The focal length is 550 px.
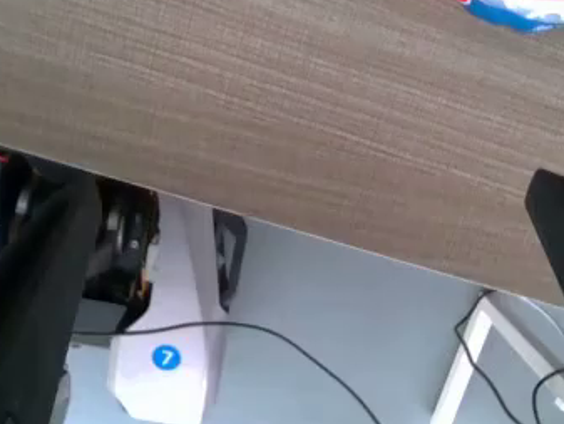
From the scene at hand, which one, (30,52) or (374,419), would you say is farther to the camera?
(374,419)

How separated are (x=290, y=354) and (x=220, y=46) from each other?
1005 mm

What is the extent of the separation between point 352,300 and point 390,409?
0.311 metres

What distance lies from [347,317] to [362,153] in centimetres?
92.9

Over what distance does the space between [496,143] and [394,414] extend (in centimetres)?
110.5

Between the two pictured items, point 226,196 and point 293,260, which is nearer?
point 226,196

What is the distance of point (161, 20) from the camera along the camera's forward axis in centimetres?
31.4

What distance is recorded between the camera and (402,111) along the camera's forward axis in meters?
0.333

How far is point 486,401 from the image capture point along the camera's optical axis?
4.248 ft

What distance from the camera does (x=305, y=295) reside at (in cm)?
117.9

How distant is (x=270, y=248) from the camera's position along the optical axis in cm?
114.3

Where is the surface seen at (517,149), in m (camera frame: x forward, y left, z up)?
(0.343, -0.146, 0.038)

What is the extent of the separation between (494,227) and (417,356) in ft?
3.249

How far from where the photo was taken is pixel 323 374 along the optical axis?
1.258m

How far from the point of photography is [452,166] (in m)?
0.342

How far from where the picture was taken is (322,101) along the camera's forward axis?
32.9 centimetres

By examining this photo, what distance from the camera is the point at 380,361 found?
126.5 centimetres

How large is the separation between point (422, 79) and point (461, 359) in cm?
106.9

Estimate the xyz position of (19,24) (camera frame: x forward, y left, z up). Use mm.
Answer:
(310, 151, 108)

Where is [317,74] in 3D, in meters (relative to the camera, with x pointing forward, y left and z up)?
(0.325, -0.021, 0.081)

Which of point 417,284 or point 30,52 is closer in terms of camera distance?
point 30,52
